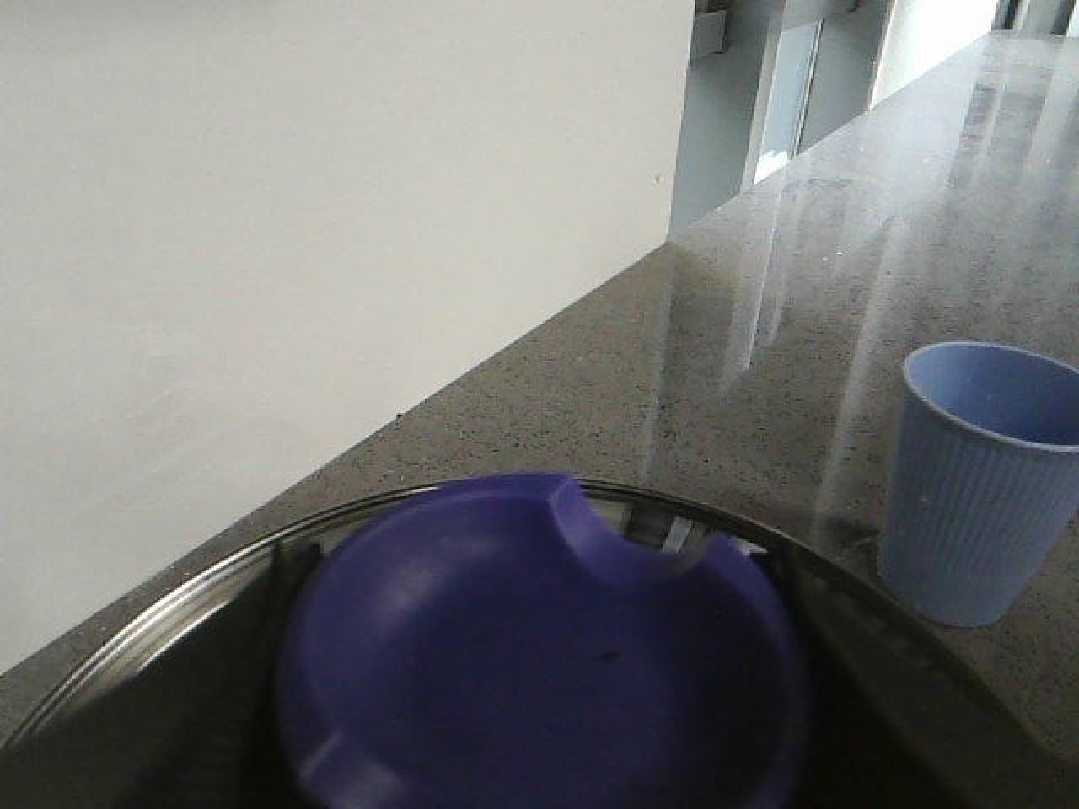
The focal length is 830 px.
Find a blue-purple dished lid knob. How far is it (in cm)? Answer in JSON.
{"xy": [493, 653], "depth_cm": 8.9}
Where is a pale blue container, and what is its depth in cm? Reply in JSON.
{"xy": [983, 492], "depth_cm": 33.7}
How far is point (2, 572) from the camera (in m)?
0.317
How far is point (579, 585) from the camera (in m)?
0.094
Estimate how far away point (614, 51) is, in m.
0.575
